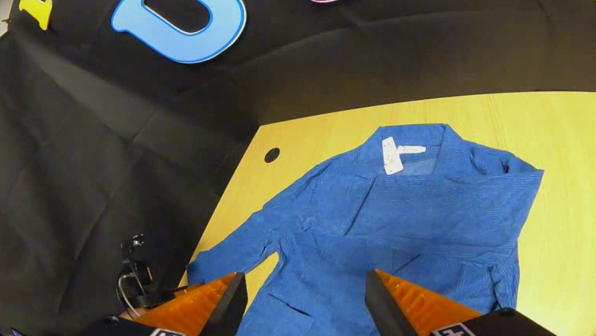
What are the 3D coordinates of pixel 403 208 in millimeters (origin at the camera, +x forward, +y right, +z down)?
(375, 171, 74)

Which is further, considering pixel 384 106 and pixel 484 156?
pixel 384 106

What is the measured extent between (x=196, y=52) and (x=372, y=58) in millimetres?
384

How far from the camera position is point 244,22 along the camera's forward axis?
1.287 feet

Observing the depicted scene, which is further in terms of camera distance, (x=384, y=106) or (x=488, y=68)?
(x=384, y=106)

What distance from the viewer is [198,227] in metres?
1.04

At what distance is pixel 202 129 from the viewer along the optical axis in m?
0.90

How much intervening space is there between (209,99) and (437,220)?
0.69 metres

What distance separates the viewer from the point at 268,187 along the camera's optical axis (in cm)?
64.0

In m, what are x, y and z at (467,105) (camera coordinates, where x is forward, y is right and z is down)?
(0.420, 0.353, -0.150)

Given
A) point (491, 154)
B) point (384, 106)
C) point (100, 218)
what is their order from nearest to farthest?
point (491, 154) < point (384, 106) < point (100, 218)

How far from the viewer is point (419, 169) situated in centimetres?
40.4

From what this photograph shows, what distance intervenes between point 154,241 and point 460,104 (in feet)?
3.95

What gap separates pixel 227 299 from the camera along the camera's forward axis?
0.11m

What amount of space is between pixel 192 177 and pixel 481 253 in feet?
3.21

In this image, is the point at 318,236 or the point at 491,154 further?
the point at 318,236

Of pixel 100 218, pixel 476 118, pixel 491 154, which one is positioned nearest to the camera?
pixel 491 154

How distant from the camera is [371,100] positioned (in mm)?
561

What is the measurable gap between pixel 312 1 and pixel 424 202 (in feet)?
1.35

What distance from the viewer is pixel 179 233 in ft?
3.28

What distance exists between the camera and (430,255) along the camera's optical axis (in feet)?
0.97

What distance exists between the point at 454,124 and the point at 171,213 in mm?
1056

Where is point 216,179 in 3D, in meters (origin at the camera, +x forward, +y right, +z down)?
(1.007, -0.340, 0.055)
